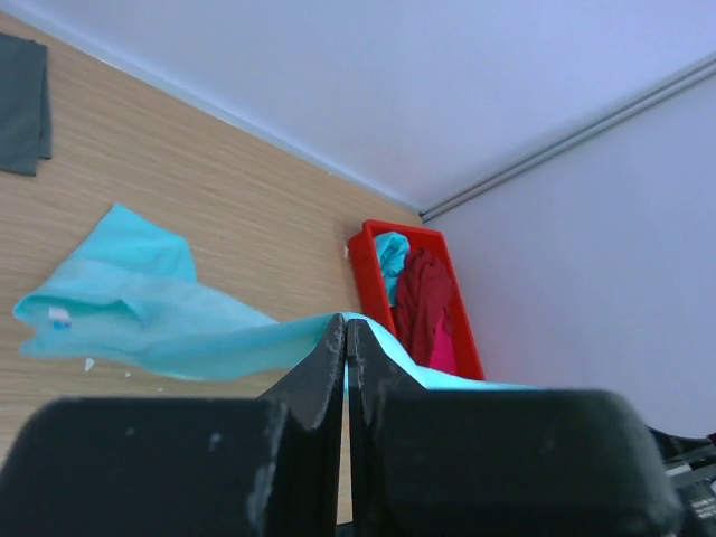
Checking: how far is the spot at pixel 147,88 from my camera right now in inches? Answer in a sentence. -> In this image, the depth of the spot at pixel 147,88 is roughly 28.6 inches.
Can you tell how far the spot at pixel 273,265 is from the camera in inches? Answer in a sentence. -> From the viewpoint of this photo, the spot at pixel 273,265 is 31.1 inches away.
Tell me the distance from the camera to the spot at pixel 83,172. Use inches. Answer in a sentence. -> Looking through the camera, the spot at pixel 83,172 is about 23.9 inches away.
I'd like to know the distance between the spot at pixel 317,123 and the spot at pixel 478,172. Use inches. Answer in a sentence. -> Between the spot at pixel 317,123 and the spot at pixel 478,172, the distance is 17.2 inches.
camera to the spot at pixel 317,123 distance pls
Use inches. Answer in a sentence. -> From the viewpoint of this photo, the spot at pixel 317,123 is 35.4 inches away.
Is the spot at pixel 478,172 or the spot at pixel 236,208 the nearer one? Answer in a sentence. -> Of the two, the spot at pixel 478,172 and the spot at pixel 236,208, the one nearest the camera is the spot at pixel 236,208.
Need depth of the spot at pixel 113,289 from the camera. Use inches. Answer in a sentence. -> Judging by eye, the spot at pixel 113,289 is 22.3 inches from the camera.
